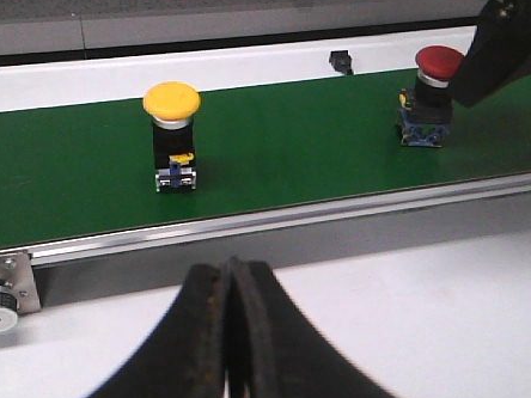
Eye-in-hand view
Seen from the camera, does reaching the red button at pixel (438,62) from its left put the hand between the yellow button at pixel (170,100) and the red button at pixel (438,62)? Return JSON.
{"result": "yes"}
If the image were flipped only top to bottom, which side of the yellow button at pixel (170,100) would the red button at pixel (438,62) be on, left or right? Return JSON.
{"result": "right"}
